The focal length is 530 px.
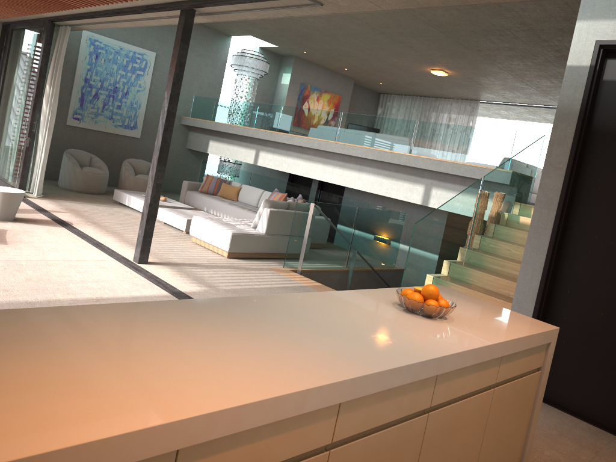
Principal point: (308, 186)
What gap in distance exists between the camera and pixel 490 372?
255cm

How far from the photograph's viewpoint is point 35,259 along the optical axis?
18.0 feet

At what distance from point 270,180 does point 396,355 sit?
10.1m

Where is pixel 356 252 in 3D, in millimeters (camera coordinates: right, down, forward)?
(744, 1014, 8170)

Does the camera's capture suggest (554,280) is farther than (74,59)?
No

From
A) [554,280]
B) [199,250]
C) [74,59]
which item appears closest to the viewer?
[554,280]

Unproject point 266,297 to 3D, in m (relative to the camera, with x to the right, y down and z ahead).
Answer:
(-0.19, 0.51, 2.46)

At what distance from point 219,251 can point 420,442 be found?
5496 millimetres

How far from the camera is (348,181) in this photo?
9738 mm

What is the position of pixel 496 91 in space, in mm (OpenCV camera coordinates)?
(4995, -2507, 14079)

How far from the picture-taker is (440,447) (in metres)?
2.32

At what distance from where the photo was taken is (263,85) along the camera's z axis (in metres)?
15.0

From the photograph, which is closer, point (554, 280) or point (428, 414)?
point (428, 414)

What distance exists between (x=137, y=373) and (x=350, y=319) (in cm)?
115

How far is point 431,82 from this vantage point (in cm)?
1468

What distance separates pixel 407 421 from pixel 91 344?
1.23 meters

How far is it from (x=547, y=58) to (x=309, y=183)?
583 centimetres

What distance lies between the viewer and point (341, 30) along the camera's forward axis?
11.0 m

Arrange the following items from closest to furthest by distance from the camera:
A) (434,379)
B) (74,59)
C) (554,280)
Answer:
(434,379) < (554,280) < (74,59)

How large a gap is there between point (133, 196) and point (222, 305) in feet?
26.3

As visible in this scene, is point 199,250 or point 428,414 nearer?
point 428,414

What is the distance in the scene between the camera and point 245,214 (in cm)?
978

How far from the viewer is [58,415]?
3.86 ft
